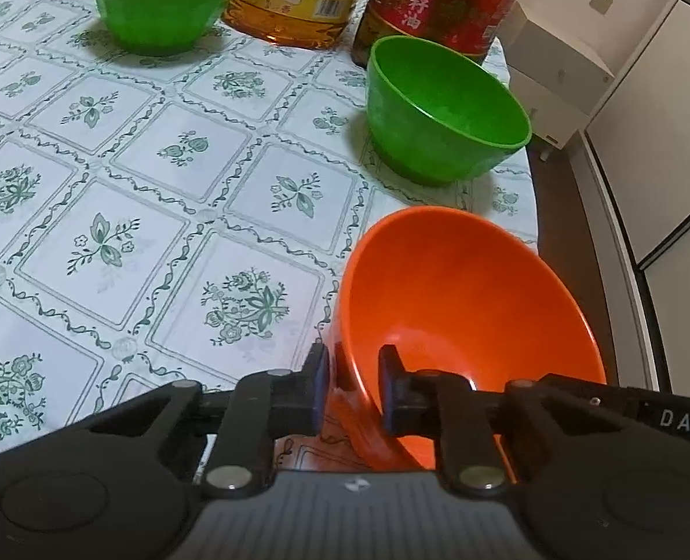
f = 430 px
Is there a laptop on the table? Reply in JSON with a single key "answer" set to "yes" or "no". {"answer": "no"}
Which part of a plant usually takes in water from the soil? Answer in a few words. The roots
What's the z-distance of the orange bowl at 460,311 from the camera? Roughly 23.1 centimetres
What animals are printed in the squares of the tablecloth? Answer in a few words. None; they're flowers and leaves
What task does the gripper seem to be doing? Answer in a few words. Picking up or placing a bowl
